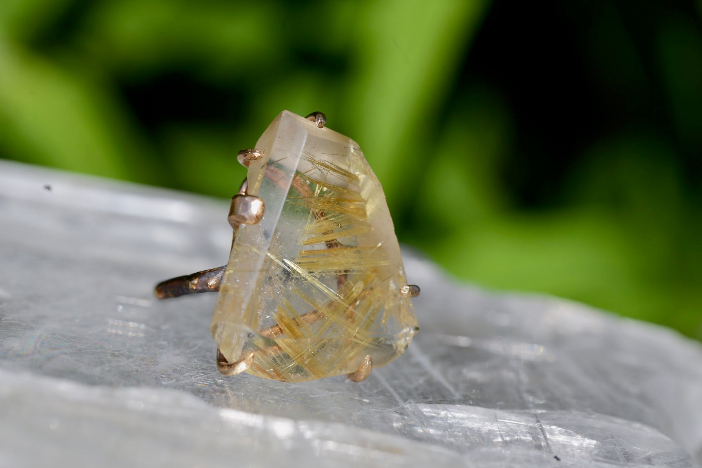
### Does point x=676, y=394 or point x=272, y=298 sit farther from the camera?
Point x=676, y=394

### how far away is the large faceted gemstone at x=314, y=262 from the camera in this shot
Around 7.6 cm

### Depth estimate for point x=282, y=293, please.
Around 7.5 cm

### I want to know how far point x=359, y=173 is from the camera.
Around 8.0 cm

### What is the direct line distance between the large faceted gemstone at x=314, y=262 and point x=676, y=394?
Around 4.8 cm

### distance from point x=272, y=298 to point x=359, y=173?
Around 1.4 cm

